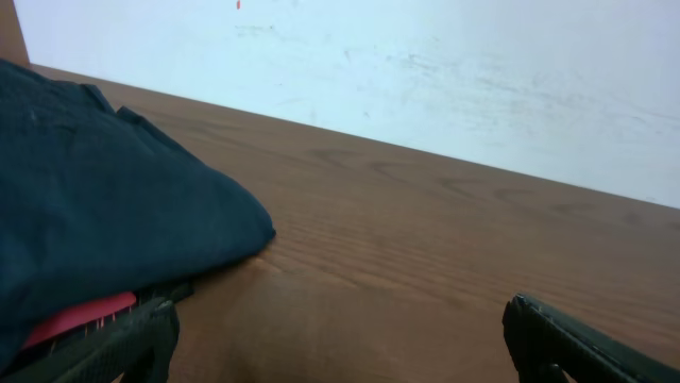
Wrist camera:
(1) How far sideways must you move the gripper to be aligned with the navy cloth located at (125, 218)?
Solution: 0.141 m to the left.
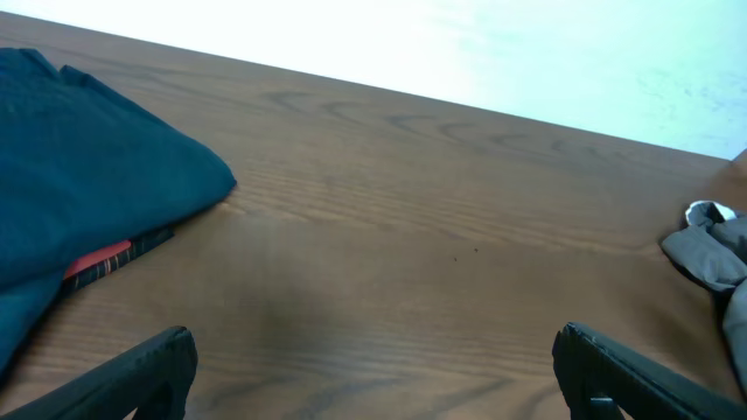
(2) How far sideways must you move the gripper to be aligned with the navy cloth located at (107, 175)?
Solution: 0.229 m to the left.
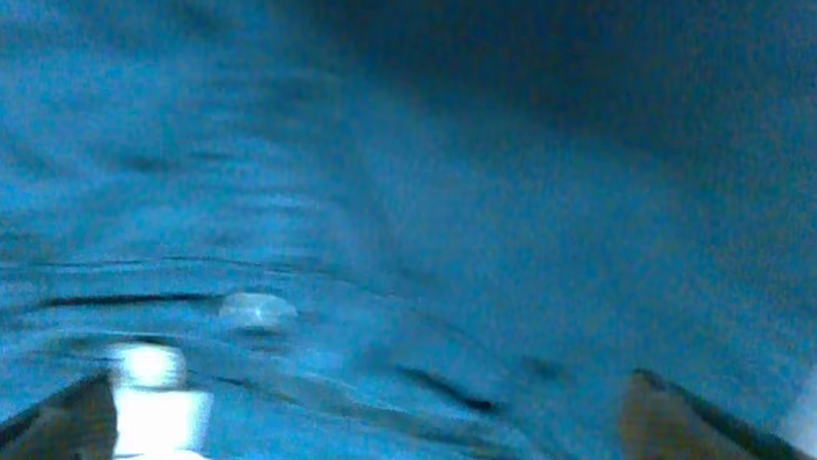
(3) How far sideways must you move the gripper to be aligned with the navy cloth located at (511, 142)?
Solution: 0.058 m to the right.
